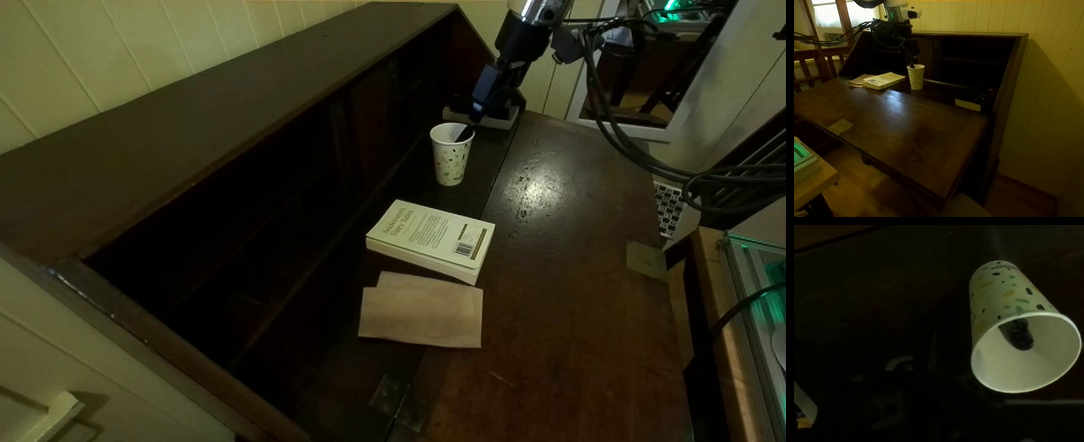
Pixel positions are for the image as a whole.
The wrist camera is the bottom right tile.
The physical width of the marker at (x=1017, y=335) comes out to 1.6 centimetres.
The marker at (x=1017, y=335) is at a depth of 19.3 centimetres.
